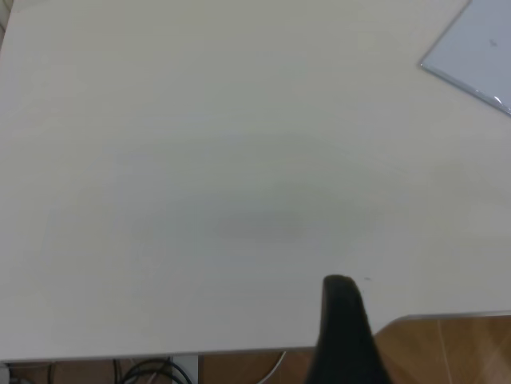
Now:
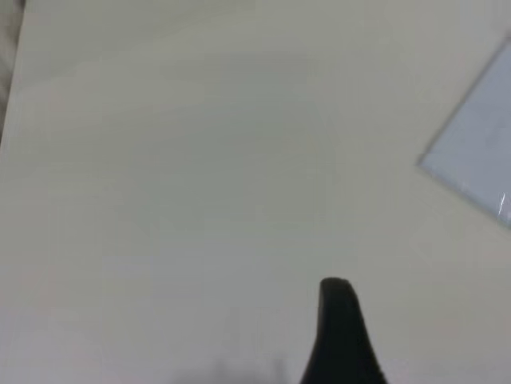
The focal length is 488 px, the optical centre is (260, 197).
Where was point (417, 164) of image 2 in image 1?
[418, 64]
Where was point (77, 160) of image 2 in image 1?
[75, 63]
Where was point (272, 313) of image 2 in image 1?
[272, 198]
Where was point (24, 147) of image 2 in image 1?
[23, 52]
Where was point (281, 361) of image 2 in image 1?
[281, 242]
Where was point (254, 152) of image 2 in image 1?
[252, 55]
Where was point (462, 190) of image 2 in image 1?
[464, 85]
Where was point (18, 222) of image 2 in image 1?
[14, 117]
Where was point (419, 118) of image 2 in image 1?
[417, 24]
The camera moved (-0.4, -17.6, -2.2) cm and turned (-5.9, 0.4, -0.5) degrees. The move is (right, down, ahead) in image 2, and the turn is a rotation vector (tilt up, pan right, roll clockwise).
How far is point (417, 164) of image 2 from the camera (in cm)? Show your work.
Match in image 1: (418, 64)
Lens distortion: small
Corrected for the turn = (418, 64) rotated by (5.9, -0.4, 0.5) degrees = (421, 10)
Disparity in y = 10 − 164 = -154 px
Pixels from centre = 10 − 197 = -187 px
Depth = (focal length × move down − pixels from centre × move ahead) / disparity = (488 × (-17.6) − (-187) × (-2.2)) / (-154) = (-8588.8 − 411.4) / (-154) = -9000.2 / (-154) = 58.4 cm
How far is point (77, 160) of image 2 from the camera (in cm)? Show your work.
Match in image 1: (75, 63)
Lens distortion: small
Corrected for the turn = (75, 63) rotated by (5.9, -0.4, 0.5) degrees = (66, 5)
Disparity in y = 5 − 160 = -155 px
Pixels from centre = 5 − 197 = -192 px
Depth = (focal length × move down − pixels from centre × move ahead) / disparity = (488 × (-17.6) − (-192) × (-2.2)) / (-155) = (-8588.8 − 422.4) / (-155) = -9011.2 / (-155) = 58.1 cm
